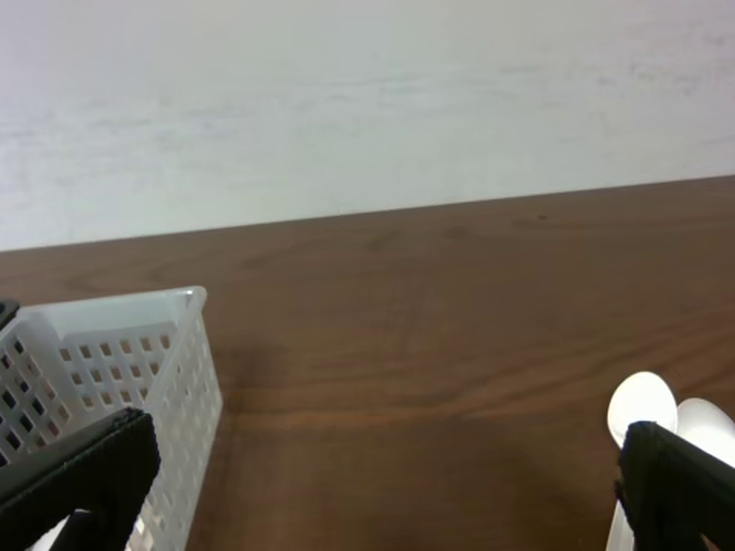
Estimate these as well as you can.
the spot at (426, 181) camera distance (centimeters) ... 59
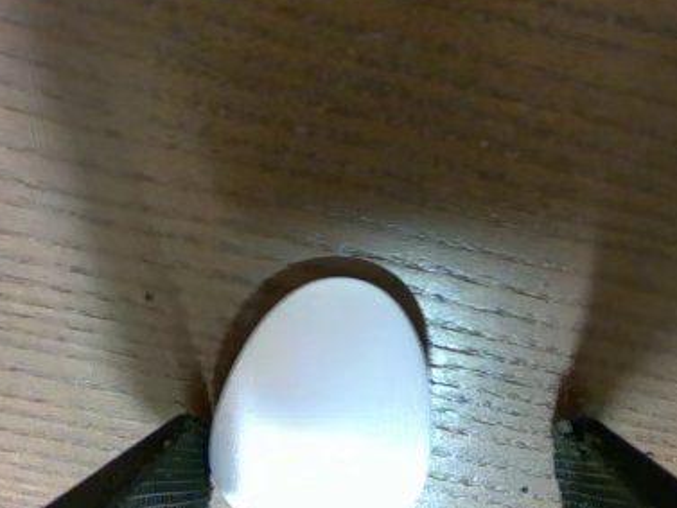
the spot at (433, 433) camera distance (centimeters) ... 10
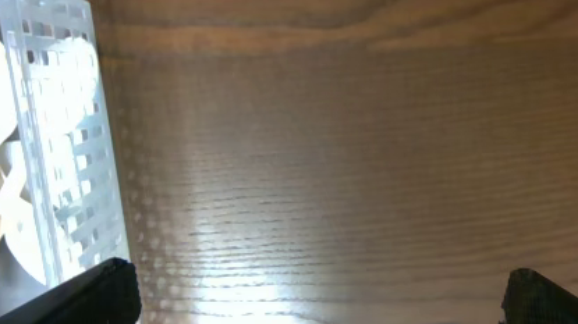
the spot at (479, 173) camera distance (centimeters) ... 27
